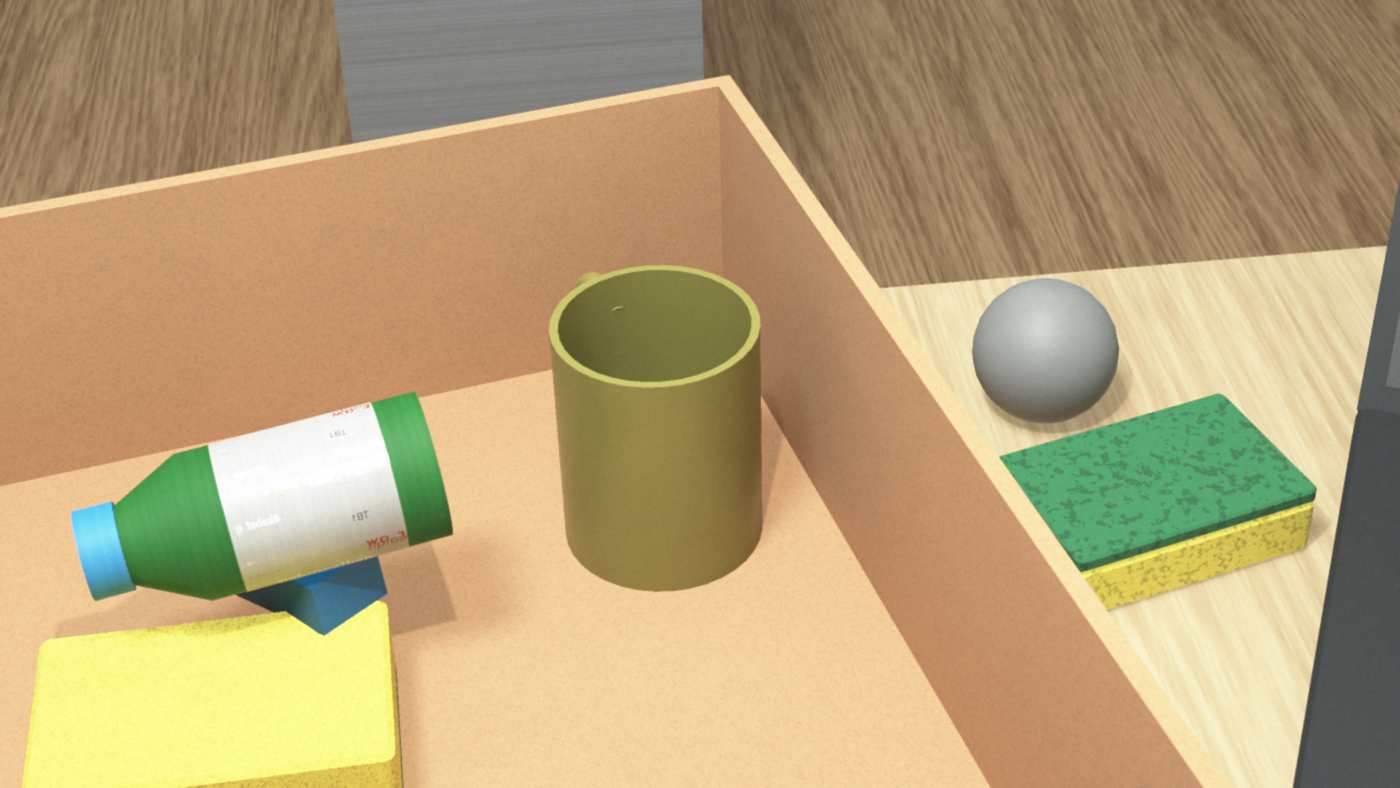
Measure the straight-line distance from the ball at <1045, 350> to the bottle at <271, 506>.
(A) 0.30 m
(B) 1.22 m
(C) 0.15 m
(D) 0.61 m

A

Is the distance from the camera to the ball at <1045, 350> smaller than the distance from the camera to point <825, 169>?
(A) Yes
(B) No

A

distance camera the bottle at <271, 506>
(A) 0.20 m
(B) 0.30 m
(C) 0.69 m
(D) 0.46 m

C

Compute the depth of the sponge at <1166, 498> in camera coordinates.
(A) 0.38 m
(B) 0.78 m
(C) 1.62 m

B

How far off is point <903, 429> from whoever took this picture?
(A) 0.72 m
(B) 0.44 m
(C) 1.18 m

A

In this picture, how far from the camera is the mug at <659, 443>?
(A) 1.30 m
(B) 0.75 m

B

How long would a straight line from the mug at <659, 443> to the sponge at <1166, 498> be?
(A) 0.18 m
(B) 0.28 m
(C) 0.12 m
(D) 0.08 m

A

